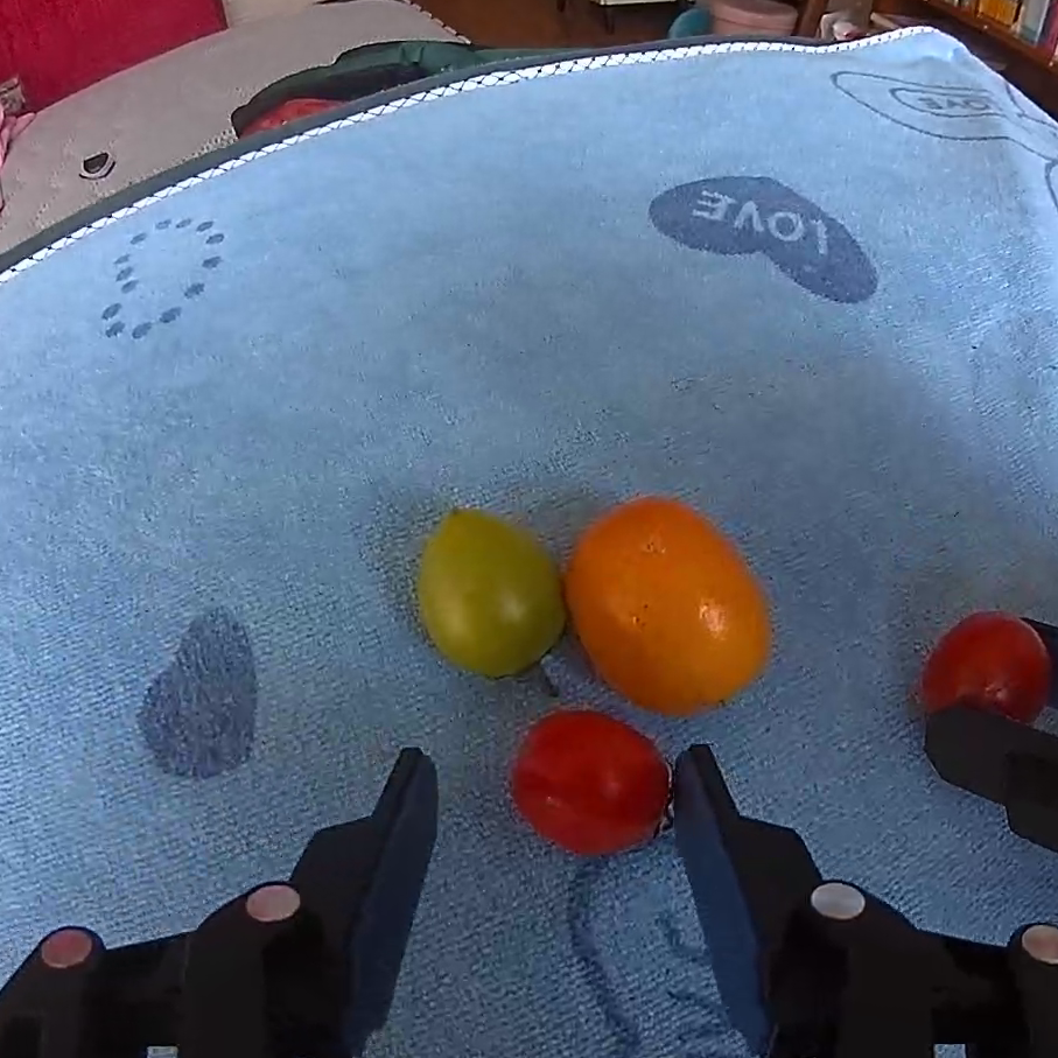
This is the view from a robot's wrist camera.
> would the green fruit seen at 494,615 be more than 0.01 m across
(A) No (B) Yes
B
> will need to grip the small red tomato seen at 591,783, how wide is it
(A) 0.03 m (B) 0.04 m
A
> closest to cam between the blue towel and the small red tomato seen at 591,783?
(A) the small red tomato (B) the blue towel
A
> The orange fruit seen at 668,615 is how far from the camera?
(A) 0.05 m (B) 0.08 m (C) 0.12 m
C
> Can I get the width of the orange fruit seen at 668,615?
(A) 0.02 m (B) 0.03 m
B
